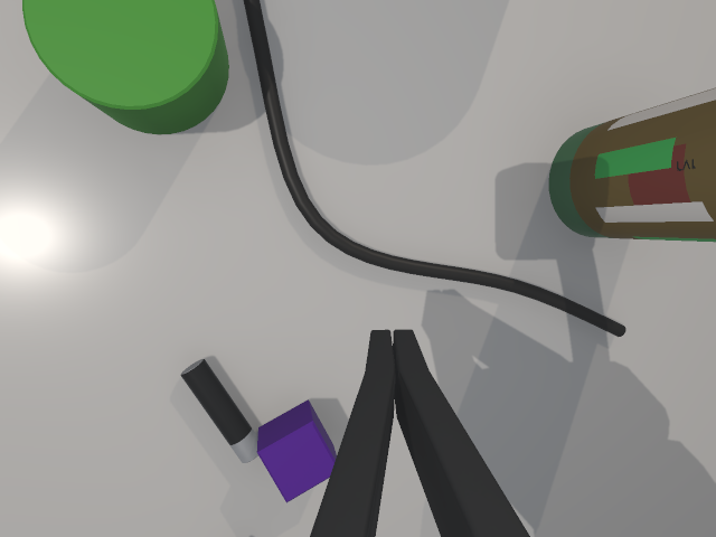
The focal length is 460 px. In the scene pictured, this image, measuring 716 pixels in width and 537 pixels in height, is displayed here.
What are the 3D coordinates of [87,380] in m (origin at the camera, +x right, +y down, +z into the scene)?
(-0.104, 0.043, 0.178)

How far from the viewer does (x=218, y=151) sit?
179 mm

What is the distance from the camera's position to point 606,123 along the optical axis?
18.7 centimetres

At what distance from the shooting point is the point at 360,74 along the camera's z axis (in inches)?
7.36

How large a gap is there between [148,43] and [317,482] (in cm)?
15.9

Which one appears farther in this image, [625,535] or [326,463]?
[625,535]

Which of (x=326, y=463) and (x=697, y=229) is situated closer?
(x=697, y=229)

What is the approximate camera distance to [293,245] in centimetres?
18.8

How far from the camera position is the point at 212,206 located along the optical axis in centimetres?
18.1

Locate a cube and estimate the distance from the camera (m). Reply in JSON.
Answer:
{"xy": [297, 451], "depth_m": 0.172}

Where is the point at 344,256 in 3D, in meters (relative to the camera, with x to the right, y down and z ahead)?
(-0.006, -0.005, 0.192)

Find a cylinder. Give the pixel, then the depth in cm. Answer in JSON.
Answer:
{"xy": [135, 57], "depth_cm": 13.5}

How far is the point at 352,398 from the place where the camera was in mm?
199

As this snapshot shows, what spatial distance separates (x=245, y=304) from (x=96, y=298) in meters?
0.055

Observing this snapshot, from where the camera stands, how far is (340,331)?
19.5cm

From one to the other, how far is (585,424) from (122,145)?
237 millimetres

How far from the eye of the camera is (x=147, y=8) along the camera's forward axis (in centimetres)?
13.5

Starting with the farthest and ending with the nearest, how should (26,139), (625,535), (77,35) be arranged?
(625,535) > (26,139) > (77,35)

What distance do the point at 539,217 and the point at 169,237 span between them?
158 millimetres

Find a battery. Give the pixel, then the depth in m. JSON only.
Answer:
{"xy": [222, 410], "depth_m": 0.178}
